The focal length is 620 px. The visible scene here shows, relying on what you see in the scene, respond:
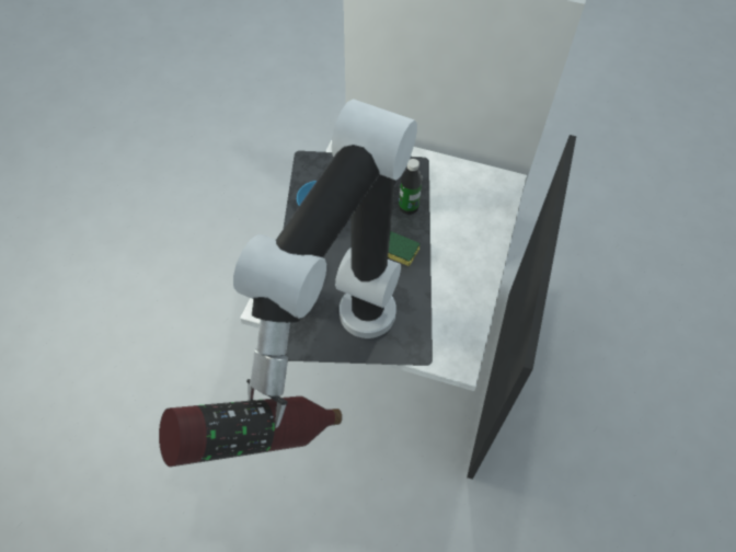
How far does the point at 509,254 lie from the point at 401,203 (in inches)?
35.02

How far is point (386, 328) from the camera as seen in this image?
58.20 inches

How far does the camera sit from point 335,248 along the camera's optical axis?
5.382ft

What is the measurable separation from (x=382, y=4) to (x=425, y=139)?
1.505ft

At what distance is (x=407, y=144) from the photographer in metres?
1.045

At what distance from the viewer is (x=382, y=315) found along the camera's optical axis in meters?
1.487

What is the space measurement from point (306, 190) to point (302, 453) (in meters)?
0.851

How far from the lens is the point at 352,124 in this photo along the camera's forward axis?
3.327 ft

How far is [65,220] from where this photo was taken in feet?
8.180

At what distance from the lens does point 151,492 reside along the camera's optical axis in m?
1.918

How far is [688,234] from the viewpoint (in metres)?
2.498

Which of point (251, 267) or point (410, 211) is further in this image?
point (410, 211)

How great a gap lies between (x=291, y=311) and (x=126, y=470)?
1276 millimetres

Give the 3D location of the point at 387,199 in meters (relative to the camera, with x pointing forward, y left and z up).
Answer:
(1.138, -0.036, 0.141)

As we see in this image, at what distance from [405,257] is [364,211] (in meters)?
0.458

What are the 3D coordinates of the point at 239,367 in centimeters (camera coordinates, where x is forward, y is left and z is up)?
(215.0, 44.2, -31.5)

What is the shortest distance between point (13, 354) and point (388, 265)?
152.4cm

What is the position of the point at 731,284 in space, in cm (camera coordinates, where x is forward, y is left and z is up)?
(236.3, -144.3, -3.3)

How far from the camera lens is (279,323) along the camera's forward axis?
1010 mm
